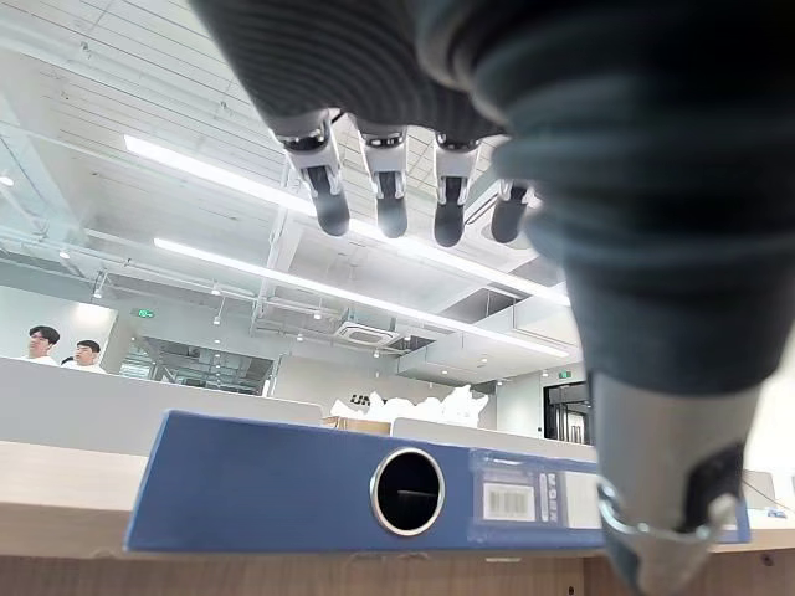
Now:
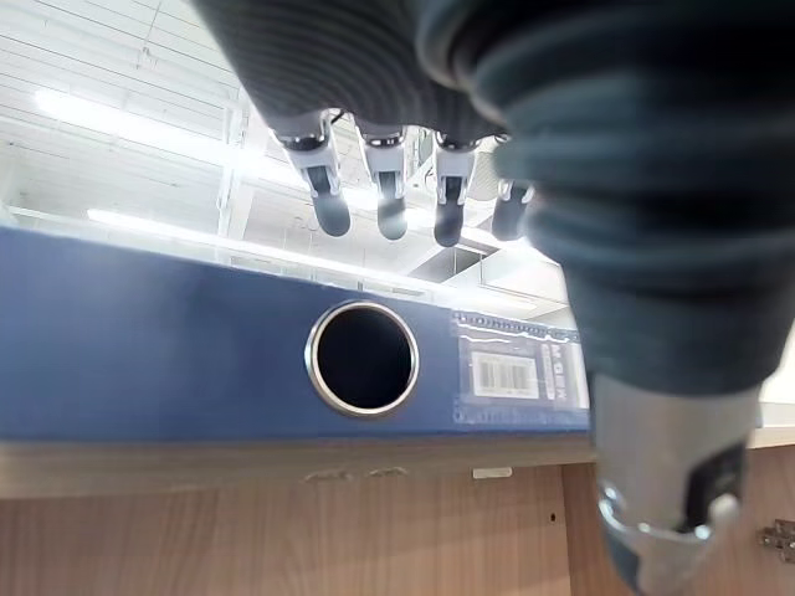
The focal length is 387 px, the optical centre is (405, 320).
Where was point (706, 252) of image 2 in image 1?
on the gripper
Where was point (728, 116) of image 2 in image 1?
on the gripper
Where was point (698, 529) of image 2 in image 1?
on the gripper
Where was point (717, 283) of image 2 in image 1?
on the gripper
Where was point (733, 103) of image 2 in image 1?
on the gripper
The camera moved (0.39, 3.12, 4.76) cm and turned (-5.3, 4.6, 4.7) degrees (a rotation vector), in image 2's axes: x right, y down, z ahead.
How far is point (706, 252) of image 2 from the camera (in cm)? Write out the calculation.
Match in image 1: it moves with the camera, so can't triangulate
Depth ≈ 5.2 cm
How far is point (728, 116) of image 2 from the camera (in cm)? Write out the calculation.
Match in image 1: it moves with the camera, so can't triangulate
Depth ≈ 4.5 cm
